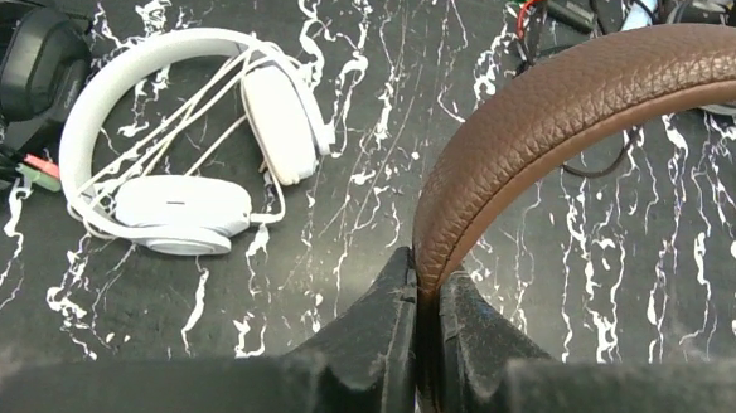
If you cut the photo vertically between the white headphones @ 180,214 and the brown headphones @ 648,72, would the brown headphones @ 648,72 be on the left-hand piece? No.
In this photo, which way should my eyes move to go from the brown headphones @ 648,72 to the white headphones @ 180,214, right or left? Left.
